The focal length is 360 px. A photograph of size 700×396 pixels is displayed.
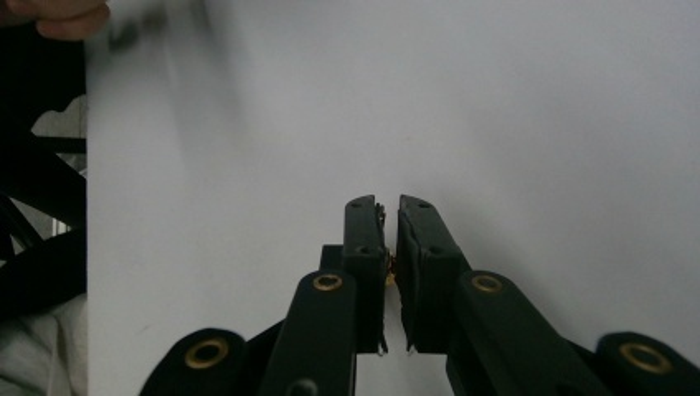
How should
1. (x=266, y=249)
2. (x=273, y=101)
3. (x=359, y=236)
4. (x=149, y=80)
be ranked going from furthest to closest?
(x=149, y=80) → (x=273, y=101) → (x=266, y=249) → (x=359, y=236)

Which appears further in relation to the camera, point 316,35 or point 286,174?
point 316,35

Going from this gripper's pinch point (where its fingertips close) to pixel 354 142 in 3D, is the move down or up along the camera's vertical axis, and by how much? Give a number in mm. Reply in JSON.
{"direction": "up", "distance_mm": 34}

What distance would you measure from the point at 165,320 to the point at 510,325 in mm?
152

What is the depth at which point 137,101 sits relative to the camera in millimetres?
235

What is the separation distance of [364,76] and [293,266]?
97mm

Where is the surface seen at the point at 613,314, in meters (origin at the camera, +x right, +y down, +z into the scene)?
(0.079, 0.034, 0.105)

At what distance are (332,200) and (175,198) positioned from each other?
0.090 metres

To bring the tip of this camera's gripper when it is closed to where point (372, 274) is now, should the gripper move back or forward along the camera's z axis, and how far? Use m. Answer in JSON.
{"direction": "back", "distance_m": 0.036}

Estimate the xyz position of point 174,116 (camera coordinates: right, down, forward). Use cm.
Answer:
(-10.5, -5.0, 21.6)

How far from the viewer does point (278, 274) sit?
5.87 inches

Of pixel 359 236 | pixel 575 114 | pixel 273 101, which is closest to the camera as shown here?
pixel 359 236

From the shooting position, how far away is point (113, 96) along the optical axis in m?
0.247

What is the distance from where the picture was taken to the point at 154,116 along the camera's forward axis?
22.2 cm

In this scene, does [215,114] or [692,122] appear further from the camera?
[215,114]

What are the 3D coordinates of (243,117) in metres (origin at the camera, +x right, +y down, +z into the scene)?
(-0.057, -0.044, 0.194)

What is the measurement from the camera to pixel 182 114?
21.3cm

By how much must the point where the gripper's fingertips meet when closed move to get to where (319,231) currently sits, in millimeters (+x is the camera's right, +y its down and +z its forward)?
(-21, 5, 38)

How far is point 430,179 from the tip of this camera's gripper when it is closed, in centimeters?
4.2

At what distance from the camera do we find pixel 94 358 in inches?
6.43

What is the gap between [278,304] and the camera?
5.60 inches

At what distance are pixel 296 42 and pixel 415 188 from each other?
0.392 feet

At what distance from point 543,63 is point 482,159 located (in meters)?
0.049

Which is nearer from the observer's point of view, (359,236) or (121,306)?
(359,236)

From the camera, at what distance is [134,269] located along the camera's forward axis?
0.581 ft

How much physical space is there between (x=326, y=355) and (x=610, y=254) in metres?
0.104

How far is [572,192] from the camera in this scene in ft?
0.402
